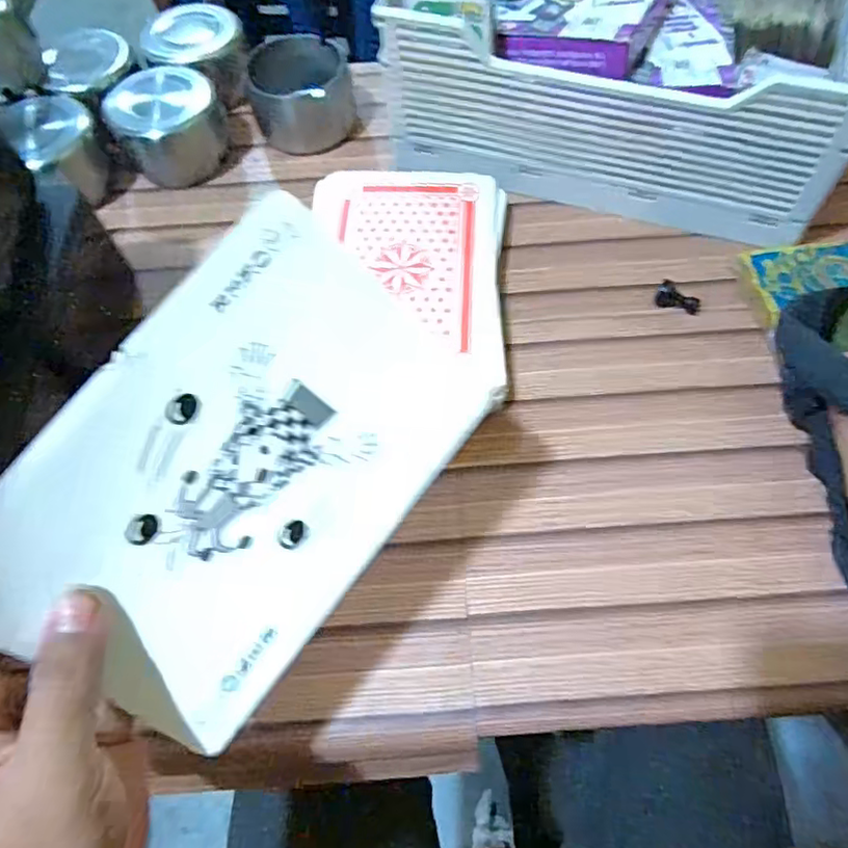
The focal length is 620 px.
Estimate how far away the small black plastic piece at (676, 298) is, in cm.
41.4
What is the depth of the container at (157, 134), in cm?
47.6
